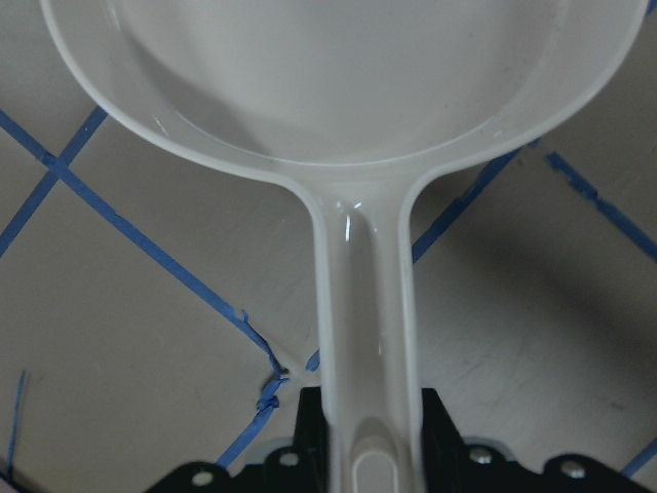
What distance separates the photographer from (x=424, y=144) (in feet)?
0.661

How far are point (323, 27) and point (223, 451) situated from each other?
12.54 inches

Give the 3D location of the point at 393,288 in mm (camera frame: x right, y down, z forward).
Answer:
(19, 12, 146)

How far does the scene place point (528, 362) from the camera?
35.8 cm

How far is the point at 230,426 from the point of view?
374 mm

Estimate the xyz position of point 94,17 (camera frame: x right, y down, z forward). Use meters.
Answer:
(-0.092, -0.090, 0.184)

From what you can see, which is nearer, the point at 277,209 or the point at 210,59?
the point at 210,59

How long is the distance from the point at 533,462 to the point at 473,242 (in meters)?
0.179

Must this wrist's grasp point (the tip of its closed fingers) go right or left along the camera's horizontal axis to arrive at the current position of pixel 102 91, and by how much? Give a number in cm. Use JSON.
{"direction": "left", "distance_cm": 9.1}

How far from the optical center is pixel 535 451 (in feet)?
1.203

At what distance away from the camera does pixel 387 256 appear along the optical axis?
0.149 m

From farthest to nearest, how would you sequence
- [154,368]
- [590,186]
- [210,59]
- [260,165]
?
[154,368], [590,186], [210,59], [260,165]

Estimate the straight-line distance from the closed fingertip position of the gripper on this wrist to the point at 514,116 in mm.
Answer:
122

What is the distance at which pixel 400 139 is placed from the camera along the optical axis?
0.207m

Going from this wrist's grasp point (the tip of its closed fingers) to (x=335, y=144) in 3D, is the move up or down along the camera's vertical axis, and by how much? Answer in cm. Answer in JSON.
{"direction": "up", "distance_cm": 10.3}

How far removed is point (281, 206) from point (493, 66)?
0.189 m

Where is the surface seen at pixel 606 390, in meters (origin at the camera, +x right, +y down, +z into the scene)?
(0.207, 0.107, 0.357)

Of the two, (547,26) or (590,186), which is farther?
(590,186)

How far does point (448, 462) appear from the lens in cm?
11.7

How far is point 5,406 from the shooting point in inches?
14.91

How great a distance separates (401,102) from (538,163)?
174mm

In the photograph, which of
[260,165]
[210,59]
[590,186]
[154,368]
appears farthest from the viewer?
[154,368]

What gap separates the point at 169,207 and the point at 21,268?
0.127 metres

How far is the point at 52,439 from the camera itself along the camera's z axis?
0.381m

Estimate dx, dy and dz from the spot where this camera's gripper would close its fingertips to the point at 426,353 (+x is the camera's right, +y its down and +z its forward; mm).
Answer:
(60, 22, 200)

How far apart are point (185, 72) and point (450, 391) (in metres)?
0.288

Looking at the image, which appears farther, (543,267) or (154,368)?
(154,368)
